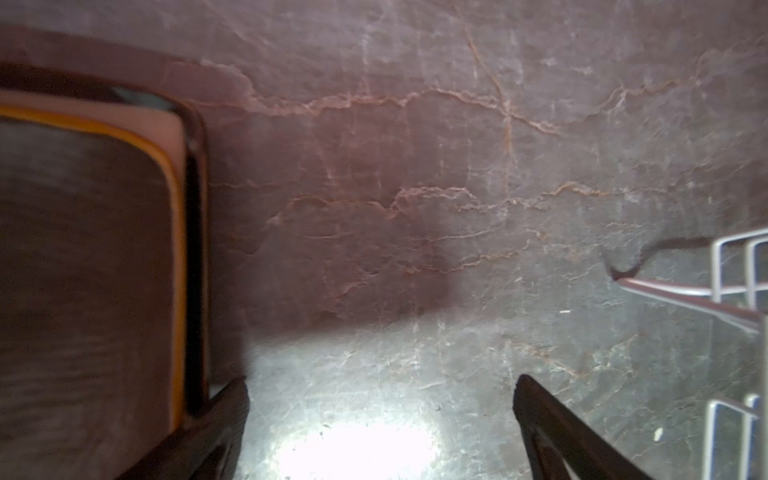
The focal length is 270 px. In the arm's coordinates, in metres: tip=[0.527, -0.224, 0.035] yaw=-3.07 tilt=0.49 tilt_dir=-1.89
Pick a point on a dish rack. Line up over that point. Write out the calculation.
Dish rack: pixel (668, 289)
Where the gripper would land: (368, 365)
Gap right in the image: about 0.149 m
Gap up in the image: about 0.027 m
Image right, in the arm's axes = (cos(yaw), sin(yaw)) = (cos(-3.07), sin(-3.07)) = (-0.997, -0.072)
Image up, in the arm's axes = (-sin(yaw), cos(yaw)) = (0.072, -0.997)
Move = gap right * image right + gap up * image up = 0.149 * (-0.997, -0.072) + 0.027 * (0.072, -0.997) = (-0.147, -0.038) m
New position = tip + move = (0.527, -0.224) + (-0.147, -0.038) = (0.380, -0.262) m
Length of the move = sqrt((-0.147)^2 + (-0.038)^2) = 0.152 m
Lined up before moving (within 0.02 m)? 0.152 >= 0.02, so no
